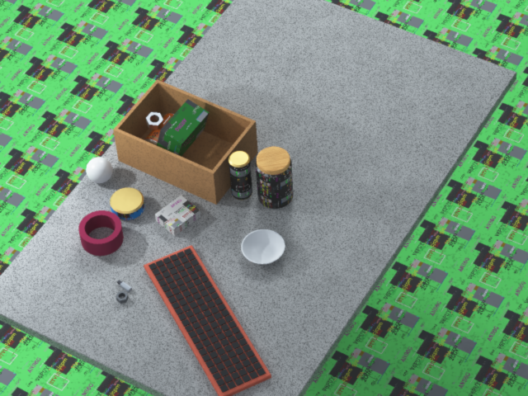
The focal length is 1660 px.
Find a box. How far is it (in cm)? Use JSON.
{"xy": [177, 215], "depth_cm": 412.9}
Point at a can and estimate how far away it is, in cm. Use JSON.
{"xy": [127, 204], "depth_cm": 414.9}
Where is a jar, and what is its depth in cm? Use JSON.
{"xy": [274, 177], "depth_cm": 406.4}
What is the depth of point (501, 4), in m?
5.59
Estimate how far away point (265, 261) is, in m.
4.05
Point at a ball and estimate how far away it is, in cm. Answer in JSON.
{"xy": [99, 170], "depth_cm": 419.3}
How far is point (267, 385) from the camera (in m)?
3.83
